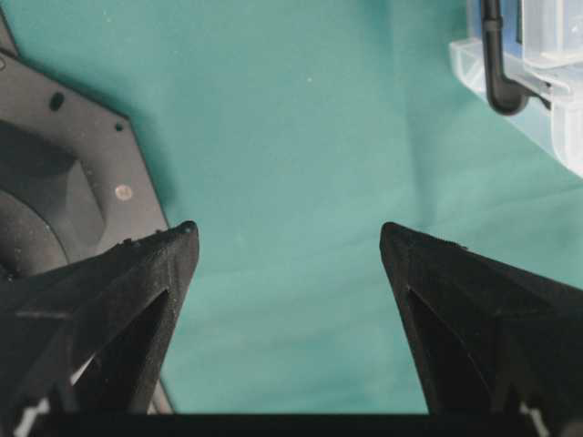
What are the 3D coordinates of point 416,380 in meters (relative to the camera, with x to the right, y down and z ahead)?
(0.124, 0.152, 0.533)

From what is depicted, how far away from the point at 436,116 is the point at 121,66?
0.218m

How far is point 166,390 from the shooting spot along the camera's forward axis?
1.686ft

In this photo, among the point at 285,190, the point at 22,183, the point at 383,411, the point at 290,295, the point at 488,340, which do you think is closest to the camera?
the point at 488,340

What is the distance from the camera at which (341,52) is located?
1.252 feet

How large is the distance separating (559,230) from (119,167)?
1.130 ft

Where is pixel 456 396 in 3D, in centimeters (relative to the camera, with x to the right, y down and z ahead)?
(3.7, 3.9, 12.3)

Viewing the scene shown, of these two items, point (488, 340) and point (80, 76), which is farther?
point (80, 76)

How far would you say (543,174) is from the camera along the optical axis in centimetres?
44.0

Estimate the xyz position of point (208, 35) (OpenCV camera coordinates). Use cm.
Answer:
(-4.7, -11.4, 36.9)

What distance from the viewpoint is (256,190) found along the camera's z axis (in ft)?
1.397

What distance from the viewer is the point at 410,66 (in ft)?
1.281

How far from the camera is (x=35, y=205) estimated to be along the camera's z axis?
1.155 feet

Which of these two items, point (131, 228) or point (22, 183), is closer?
point (22, 183)

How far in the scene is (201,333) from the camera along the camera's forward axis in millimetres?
486

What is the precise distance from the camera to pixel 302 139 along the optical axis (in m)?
0.409

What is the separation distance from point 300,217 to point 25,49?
8.60 inches

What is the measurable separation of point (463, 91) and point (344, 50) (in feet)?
0.296

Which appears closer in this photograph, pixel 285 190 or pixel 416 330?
pixel 416 330

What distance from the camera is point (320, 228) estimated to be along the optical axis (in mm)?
446

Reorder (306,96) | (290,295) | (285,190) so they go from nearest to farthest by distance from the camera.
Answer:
(306,96), (285,190), (290,295)

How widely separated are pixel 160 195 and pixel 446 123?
0.212 m

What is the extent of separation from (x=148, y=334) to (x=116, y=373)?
1.2cm
